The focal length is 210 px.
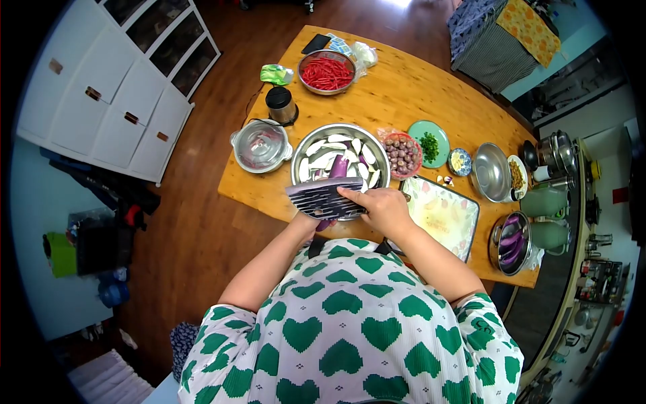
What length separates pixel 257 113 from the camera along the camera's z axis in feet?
2.428

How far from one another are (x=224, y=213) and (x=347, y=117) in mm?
1174

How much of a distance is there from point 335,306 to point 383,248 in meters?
0.257

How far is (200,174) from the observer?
1422 mm

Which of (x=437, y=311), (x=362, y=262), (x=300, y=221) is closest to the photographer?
(x=437, y=311)

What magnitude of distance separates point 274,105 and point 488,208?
3.189 ft

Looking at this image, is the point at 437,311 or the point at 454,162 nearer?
the point at 437,311

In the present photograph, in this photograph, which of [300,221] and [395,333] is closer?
[395,333]

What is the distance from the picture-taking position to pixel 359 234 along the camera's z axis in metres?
0.674

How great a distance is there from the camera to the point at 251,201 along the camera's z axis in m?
0.691

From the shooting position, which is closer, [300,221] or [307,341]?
[307,341]

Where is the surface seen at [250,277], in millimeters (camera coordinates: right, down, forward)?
(-154, 166, 361)

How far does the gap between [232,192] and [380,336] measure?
26.19 inches

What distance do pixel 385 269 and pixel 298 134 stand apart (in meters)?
0.562

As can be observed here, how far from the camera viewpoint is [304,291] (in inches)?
10.56

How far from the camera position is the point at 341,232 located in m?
0.687

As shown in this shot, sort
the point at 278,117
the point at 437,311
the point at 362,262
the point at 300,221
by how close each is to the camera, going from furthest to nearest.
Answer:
the point at 278,117 → the point at 300,221 → the point at 362,262 → the point at 437,311

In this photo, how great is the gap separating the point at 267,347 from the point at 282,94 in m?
0.648

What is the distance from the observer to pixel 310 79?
2.346 feet

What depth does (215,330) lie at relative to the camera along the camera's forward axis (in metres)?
0.221

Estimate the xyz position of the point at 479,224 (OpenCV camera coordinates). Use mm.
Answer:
(649, 135, 717)

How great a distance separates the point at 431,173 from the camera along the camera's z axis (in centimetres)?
73.2

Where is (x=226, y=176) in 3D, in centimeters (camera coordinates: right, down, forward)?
(-37.7, -6.1, 69.6)
